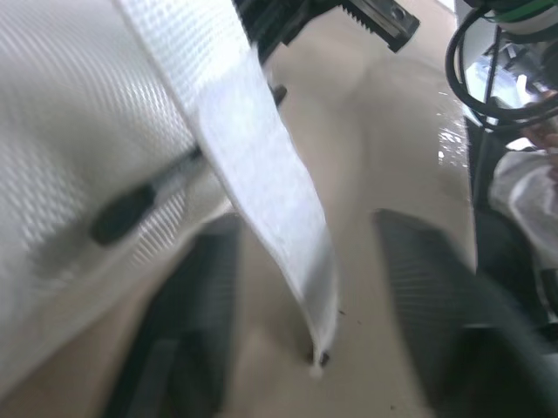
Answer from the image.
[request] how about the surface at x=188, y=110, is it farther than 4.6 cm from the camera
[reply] Yes
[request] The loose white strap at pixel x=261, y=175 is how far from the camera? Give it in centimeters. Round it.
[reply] 8
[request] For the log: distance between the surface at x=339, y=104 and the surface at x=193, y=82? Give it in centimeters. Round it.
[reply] 18
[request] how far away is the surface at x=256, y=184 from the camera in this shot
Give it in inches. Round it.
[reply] 3
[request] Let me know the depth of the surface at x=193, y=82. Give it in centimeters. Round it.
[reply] 6
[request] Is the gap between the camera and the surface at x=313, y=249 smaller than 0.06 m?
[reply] No
